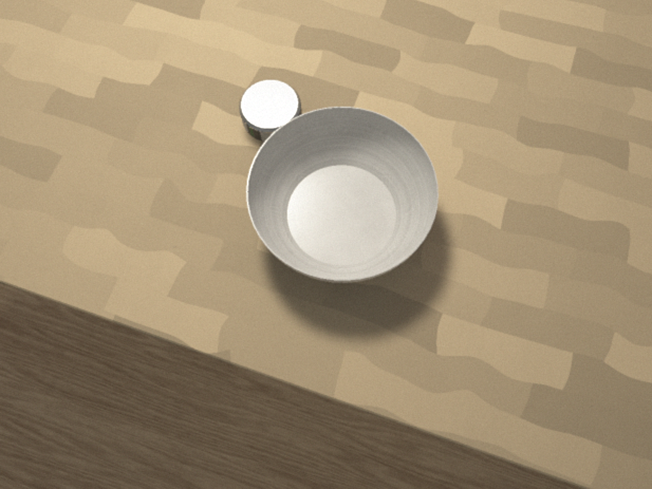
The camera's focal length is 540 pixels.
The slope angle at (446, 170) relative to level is 0 degrees.
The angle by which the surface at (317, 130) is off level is 66 degrees.
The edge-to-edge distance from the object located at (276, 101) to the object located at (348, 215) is 3.5 centimeters.
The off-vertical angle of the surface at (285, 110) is 90 degrees.
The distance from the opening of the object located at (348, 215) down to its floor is 7.7 centimeters.
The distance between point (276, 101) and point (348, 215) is 18.7 centimeters.
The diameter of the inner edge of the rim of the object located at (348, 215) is 22.5 centimeters.
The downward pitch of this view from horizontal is 70 degrees.
